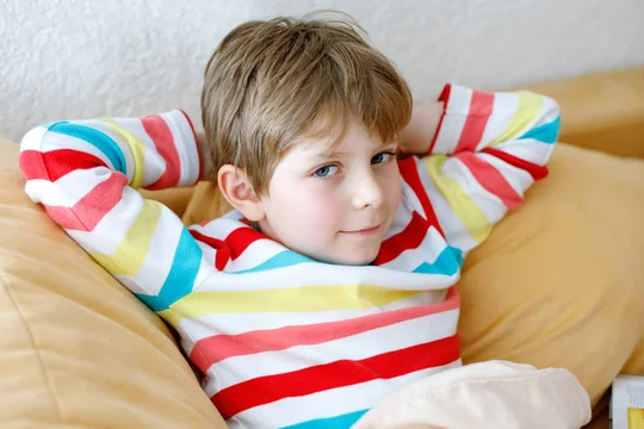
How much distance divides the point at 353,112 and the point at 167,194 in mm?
335

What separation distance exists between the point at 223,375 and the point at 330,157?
26 cm

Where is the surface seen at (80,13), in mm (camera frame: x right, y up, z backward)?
(-311, 259, -1026)

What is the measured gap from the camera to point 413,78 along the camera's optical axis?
50.3 inches

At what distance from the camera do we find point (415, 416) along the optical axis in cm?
73

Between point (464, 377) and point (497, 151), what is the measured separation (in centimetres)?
39

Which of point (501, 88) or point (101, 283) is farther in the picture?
point (501, 88)

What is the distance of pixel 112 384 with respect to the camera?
0.66 m

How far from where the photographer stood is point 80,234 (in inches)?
32.0

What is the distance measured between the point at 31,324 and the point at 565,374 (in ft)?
1.69

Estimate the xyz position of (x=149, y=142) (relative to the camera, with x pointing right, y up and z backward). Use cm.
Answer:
(-20, 8, -93)

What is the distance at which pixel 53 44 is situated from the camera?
1025 mm

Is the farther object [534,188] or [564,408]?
[534,188]

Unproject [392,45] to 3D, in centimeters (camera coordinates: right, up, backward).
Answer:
(11, 26, -124)

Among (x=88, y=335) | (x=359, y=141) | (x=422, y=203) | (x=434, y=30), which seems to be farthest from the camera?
(x=434, y=30)

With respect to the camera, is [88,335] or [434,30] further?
[434,30]

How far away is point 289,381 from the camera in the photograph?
842mm

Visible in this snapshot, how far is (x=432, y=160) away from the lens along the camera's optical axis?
1052 millimetres

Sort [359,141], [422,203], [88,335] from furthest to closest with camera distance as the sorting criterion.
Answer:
1. [422,203]
2. [359,141]
3. [88,335]

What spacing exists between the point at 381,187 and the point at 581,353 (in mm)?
348

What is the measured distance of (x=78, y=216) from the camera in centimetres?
81

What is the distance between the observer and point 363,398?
33.1 inches

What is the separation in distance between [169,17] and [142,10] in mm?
38
